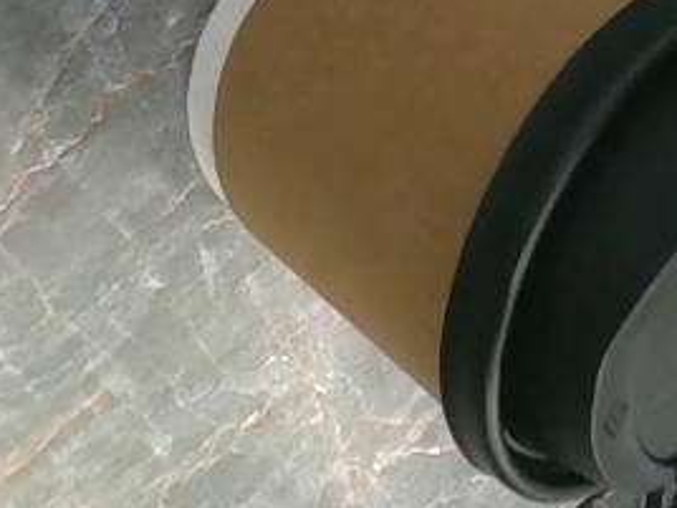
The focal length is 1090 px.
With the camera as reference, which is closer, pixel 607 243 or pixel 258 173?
pixel 607 243

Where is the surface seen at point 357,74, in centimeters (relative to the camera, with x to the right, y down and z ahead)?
(0.3, -2.7, 17.4)

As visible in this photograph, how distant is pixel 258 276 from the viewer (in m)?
0.246

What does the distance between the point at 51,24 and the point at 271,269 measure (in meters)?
0.076

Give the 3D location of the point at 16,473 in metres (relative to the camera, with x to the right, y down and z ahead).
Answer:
(-0.064, 0.044, 0.223)

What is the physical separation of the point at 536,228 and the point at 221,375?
123 mm

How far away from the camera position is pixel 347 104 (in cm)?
17.3

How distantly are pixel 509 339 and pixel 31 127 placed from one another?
0.094 metres

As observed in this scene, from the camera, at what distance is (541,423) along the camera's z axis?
15.4 centimetres

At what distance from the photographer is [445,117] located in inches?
6.21

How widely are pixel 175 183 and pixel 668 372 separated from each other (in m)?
0.106

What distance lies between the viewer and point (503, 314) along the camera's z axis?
0.474 ft

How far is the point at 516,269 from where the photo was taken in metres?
0.143

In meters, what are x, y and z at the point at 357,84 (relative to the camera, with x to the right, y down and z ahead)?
(0.003, -0.025, 0.173)

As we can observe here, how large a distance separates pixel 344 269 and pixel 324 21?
0.042 meters

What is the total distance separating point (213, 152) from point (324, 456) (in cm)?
10.6

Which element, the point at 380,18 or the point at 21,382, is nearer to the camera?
the point at 380,18

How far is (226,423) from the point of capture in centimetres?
25.8

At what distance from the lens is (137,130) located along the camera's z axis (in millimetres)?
210

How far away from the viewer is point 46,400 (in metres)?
0.221

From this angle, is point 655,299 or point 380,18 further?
point 380,18

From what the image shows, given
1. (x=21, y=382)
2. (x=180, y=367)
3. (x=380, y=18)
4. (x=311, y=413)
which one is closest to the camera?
(x=380, y=18)

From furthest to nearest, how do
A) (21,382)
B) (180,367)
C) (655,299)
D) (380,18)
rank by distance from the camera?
(180,367)
(21,382)
(380,18)
(655,299)
